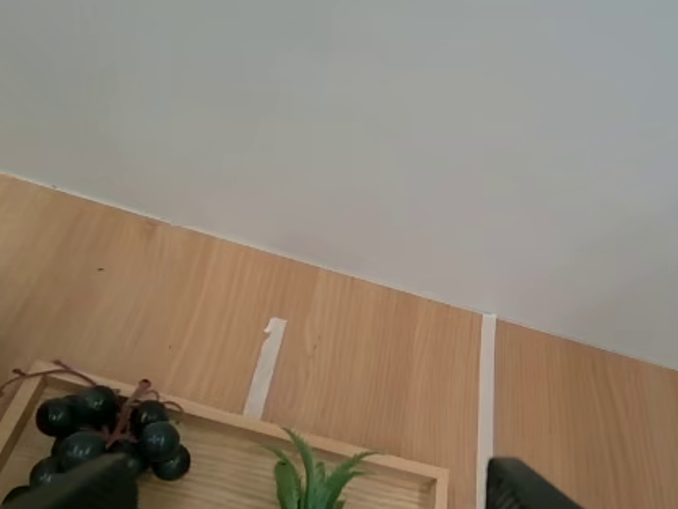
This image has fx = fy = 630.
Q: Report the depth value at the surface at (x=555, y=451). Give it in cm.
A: Around 44.5cm.
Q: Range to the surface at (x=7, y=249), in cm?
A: Around 44.9cm.
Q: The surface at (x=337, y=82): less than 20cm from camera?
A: No.
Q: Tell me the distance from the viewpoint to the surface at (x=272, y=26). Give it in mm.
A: Around 365mm.
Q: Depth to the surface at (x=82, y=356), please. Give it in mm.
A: Around 412mm.
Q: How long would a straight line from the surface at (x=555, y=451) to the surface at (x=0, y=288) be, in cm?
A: Around 40.2cm.
